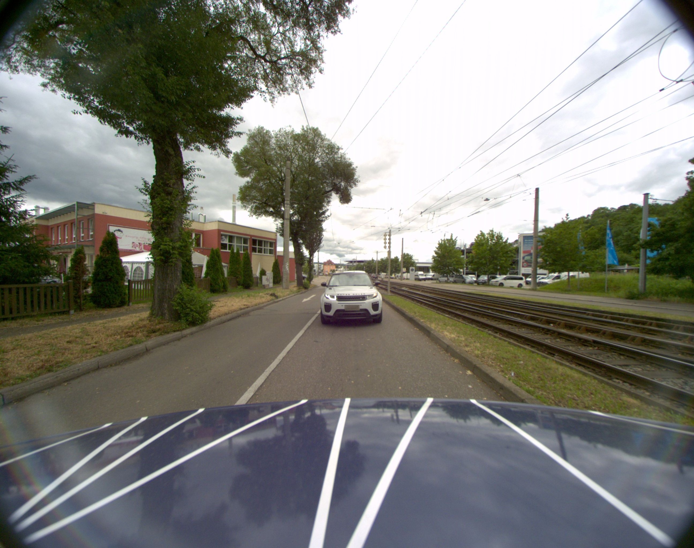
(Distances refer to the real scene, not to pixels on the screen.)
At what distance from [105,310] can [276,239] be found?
24.9 metres

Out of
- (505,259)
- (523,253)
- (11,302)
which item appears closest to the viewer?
(11,302)

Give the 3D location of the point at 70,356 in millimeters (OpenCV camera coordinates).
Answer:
(-5110, 1464, 4477)

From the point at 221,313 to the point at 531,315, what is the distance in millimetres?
13213

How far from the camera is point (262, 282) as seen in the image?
25.1 meters

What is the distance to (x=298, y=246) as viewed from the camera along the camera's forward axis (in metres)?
23.7

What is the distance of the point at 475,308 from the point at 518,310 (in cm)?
191

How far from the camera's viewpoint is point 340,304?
23.8 ft

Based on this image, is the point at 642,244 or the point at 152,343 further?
the point at 642,244

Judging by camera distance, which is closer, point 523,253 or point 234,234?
point 234,234

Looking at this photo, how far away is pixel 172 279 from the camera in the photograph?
648cm

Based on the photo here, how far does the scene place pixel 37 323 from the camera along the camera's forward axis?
718 cm

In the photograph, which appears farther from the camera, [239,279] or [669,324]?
[239,279]

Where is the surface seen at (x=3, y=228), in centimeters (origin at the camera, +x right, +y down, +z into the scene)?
(-1032, -145, 729)

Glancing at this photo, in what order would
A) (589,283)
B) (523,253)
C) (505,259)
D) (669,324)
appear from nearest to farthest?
(669,324) → (589,283) → (505,259) → (523,253)

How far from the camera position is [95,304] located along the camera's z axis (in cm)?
914

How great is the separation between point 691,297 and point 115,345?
29086 mm

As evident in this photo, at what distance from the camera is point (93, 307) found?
9184mm

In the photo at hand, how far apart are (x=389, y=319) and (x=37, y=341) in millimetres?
9181

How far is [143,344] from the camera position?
17.7 feet

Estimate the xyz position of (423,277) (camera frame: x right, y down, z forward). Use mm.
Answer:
(22569, 327, 73614)

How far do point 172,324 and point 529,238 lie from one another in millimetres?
66710

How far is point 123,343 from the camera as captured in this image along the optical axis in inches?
203
